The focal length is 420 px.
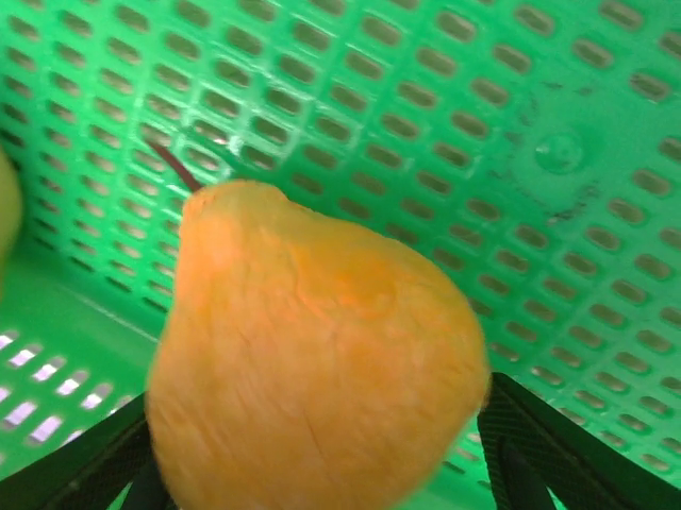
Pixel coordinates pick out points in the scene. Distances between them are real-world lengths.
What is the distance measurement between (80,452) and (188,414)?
0.016m

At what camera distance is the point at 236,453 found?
0.066 meters

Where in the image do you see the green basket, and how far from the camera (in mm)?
[479,128], 80 mm

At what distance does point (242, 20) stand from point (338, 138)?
2.9 centimetres

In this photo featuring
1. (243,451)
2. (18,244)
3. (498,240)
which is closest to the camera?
(243,451)

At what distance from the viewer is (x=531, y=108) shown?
3.05 inches

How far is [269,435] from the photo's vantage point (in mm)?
66

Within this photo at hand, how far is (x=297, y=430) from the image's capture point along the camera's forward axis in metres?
0.066

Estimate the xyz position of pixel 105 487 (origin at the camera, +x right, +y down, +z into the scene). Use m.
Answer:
(-0.035, 0.036, 0.063)

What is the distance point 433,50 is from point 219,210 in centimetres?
4.9

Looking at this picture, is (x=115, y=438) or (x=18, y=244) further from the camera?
(x=18, y=244)

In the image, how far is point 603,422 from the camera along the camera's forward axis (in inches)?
3.95

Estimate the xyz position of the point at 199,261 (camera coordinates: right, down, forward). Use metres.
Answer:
(-0.025, 0.002, 0.076)

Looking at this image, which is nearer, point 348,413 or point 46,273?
point 348,413

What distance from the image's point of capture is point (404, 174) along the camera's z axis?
0.087 metres

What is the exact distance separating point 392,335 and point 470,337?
0.015 metres

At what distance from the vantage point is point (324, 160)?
89 mm

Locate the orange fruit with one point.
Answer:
(320, 362)

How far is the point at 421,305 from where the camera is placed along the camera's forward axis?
71 millimetres
